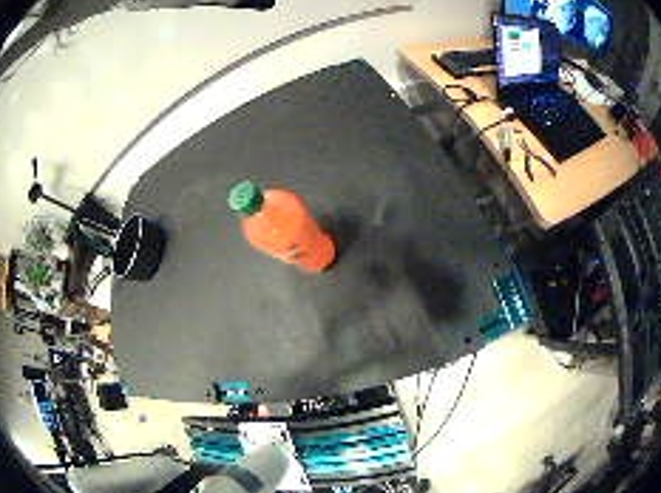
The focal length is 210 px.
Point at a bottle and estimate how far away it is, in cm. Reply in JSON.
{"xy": [282, 228], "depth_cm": 21.8}
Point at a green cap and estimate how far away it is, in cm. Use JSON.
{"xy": [245, 196], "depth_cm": 18.5}
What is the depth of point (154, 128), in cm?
63.2
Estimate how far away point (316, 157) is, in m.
0.472
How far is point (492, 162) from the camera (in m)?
1.149
